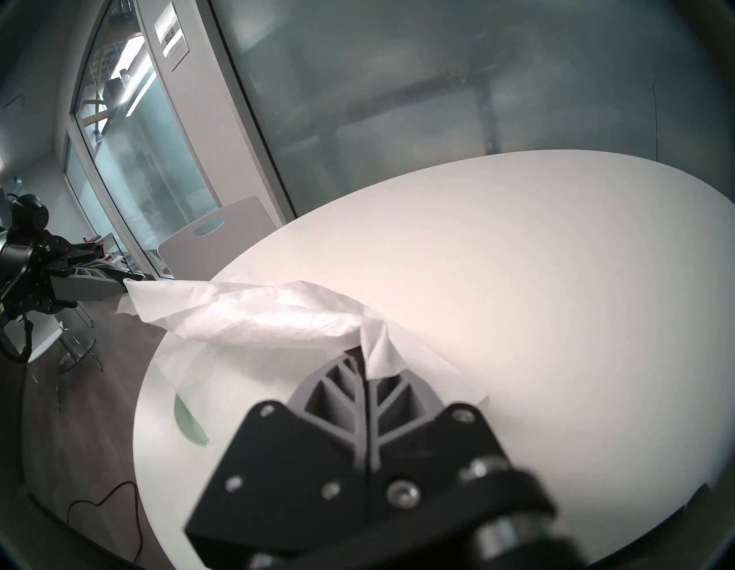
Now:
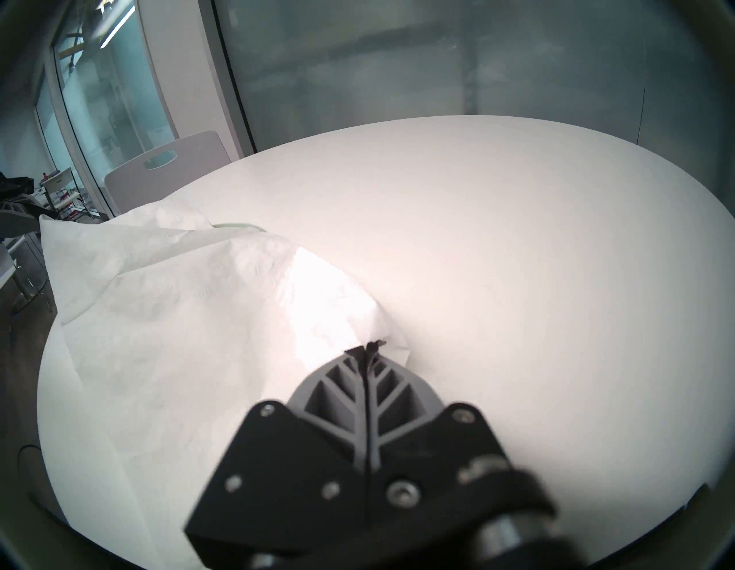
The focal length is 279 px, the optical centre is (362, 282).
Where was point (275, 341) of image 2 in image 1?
hidden
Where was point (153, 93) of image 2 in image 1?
[189, 161]
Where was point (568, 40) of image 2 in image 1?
[574, 63]
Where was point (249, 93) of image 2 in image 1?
[281, 156]
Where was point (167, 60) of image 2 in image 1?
[199, 130]
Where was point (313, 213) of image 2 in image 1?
[371, 273]
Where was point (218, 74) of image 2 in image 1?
[250, 141]
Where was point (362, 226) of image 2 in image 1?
[419, 282]
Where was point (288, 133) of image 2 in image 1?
[321, 188]
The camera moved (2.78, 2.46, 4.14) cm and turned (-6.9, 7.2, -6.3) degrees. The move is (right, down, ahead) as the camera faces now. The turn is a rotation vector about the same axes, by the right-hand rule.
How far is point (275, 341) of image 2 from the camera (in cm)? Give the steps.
In image 1: hidden, so can't triangulate
Estimated depth ~ 15.5 cm
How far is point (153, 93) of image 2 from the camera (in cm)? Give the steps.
In image 1: (189, 161)
Lens distortion: too large to triangulate
Estimated depth ~ 138.6 cm
